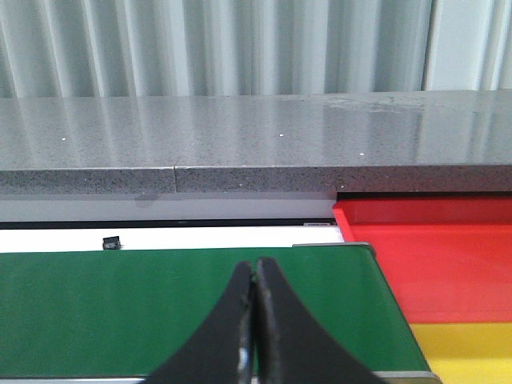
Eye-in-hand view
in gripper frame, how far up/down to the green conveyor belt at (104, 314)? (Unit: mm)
You'd move 127 millimetres down.
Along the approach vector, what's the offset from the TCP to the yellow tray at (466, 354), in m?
0.16 metres or so.
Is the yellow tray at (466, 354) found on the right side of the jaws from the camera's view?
Yes
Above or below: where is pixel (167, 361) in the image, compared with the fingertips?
Pixel (167, 361) appears below the fingertips in the image.
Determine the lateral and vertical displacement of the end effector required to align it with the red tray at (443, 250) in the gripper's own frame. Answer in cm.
Move the gripper 23 centimetres right and 18 centimetres down.
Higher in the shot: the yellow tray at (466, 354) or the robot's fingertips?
In the shot, the robot's fingertips appear higher than the yellow tray at (466, 354).
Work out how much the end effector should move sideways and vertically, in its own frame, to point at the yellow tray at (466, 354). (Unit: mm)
It's 172 millimetres right and 177 millimetres down.
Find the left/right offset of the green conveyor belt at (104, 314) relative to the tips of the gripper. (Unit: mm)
Maybe 117 millimetres left.
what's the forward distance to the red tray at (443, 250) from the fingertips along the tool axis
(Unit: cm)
That'd be 33 centimetres.
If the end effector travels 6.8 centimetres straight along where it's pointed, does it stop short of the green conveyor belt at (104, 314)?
Yes
